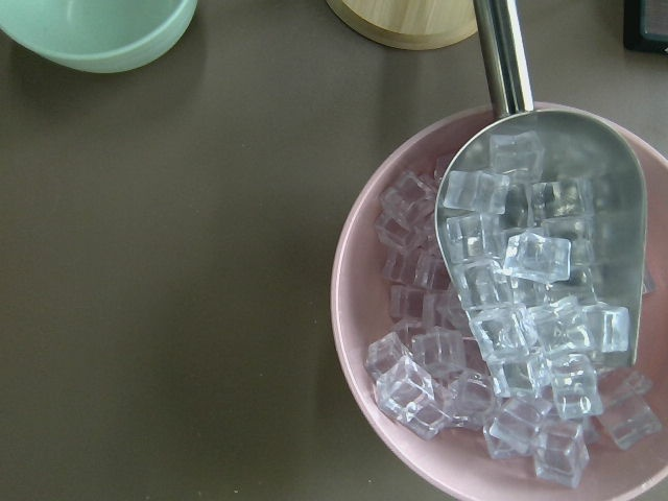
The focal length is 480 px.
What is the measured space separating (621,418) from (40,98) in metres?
0.418

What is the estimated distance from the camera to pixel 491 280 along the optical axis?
9.64 inches

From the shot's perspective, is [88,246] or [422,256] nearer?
[422,256]

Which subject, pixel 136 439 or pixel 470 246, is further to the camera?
pixel 136 439

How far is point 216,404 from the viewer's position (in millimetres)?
318

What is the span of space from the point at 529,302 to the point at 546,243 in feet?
0.101

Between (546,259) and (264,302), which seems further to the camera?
(264,302)

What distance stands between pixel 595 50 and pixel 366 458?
0.339 meters

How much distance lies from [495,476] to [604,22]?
335 millimetres

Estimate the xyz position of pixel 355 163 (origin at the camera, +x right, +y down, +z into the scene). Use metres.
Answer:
(0.014, -0.061, 0.343)

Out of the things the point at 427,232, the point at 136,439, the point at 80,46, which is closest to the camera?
the point at 427,232

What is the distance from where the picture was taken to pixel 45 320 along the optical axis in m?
0.321

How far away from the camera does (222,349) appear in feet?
1.058

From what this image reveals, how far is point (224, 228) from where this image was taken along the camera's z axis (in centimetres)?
33.3

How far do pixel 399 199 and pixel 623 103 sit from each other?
213 mm

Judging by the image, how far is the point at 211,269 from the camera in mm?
329

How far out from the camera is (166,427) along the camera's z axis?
1.033ft

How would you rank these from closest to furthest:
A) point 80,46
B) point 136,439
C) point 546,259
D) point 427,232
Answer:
point 546,259 < point 427,232 < point 136,439 < point 80,46

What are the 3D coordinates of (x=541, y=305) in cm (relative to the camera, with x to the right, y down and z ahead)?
(10.5, 2.9, 24.6)

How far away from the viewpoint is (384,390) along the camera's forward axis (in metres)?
0.255

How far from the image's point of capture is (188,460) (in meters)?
0.312

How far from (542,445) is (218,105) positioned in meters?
0.294

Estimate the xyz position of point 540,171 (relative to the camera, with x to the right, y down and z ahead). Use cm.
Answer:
(10.8, -4.1, 25.4)
